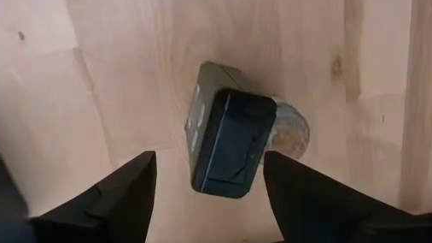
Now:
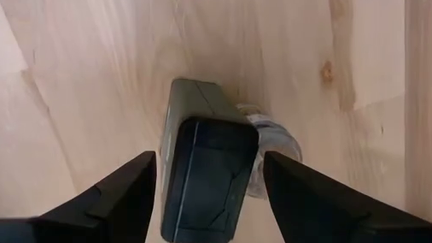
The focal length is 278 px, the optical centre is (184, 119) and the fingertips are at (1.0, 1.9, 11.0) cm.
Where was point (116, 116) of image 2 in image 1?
[150, 93]
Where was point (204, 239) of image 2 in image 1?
[226, 190]
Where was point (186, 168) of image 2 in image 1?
[218, 129]
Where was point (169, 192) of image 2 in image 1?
[201, 148]
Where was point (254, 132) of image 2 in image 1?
[274, 105]
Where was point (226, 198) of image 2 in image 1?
[247, 157]
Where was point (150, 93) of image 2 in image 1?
[181, 74]
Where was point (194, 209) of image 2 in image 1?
[220, 164]
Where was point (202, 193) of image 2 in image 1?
[228, 151]
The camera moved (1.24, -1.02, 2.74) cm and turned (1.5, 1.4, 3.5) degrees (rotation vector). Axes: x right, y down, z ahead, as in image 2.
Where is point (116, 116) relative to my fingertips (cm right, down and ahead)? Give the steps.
Match in image 1: (150, 93)
Lens distortion: small
With the camera's turn undone = (150, 93) rotated by (-1.5, -1.4, -3.5) degrees = (142, 103)
Parallax in x = 142 - 116 = 26 px
Pixels from centre = 142 - 184 = -42 px
Depth = (focal length × move right - pixels from centre × move ahead) / parallax = (278 × 1.24 - (-42) × 2.74) / 26 = (344.72 - (-115.08)) / 26 = 459.8 / 26 = 17.7 cm
Right of the camera = (x - centre x) × depth / focal length = (116 - 184) × 17.7 / 278 = -4.3 cm
Down from the camera = (y - centre y) × depth / focal length = (116 - 119) × 17.7 / 278 = -0.2 cm
From the fingertips = (right, down, depth) - fingertips = (-4.3, -0.2, 17.7) - (1.0, 1.9, 11.0) = (-5.3, -2.1, 6.7) cm
Would the fingertips close on that exact spot? no
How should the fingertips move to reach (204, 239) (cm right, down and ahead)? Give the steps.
Match in image 1: (226, 190)
Lens distortion: small
With the camera's turn undone = (226, 190) rotated by (-1.5, -1.4, -3.5) degrees = (224, 195)
Parallax in y = 195 - 239 = -44 px
Pixels from centre = 195 - 119 = 76 px
Depth = (focal length × move down - pixels from centre × move ahead) / parallax = (278 × (-1.02) - 76 × 2.74) / (-44) = (-283.56 - 208.24) / (-44) = -491.8 / (-44) = 11.2 cm
Right of the camera = (x - centre x) × depth / focal length = (204 - 184) × 11.2 / 278 = 0.8 cm
Down from the camera = (y - centre y) × depth / focal length = (239 - 119) × 11.2 / 278 = 4.8 cm
From the fingertips = (right, down, depth) - fingertips = (0.8, 4.8, 11.2) - (1.0, 1.9, 11.0) = (-0.2, 2.9, 0.2) cm
Would the fingertips close on that exact spot? no
